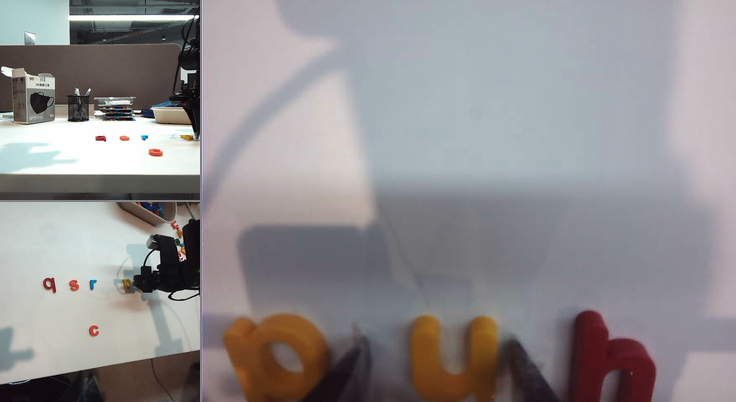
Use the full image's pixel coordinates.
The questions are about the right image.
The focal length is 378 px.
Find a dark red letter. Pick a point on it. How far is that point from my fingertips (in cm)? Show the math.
Where the fingertips would meet: pixel (438, 348), depth ≈ 9.6 cm
Dark red letter: pixel (610, 360), depth ≈ 9.6 cm
Forward = object depth - fingertip depth = 9.6 - 9.6 = 0.0 cm
Right of the fingertips ≈ 4.4 cm
Down from the fingertips ≈ 0.4 cm
Straight-line distance = sqrt(forward^2 + right^2 + down^2) = sqrt(0.0^2 + 4.4^2 + 0.4^2) = 4.4 cm
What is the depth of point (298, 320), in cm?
9.8
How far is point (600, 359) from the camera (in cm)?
9.6
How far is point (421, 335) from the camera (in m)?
0.096
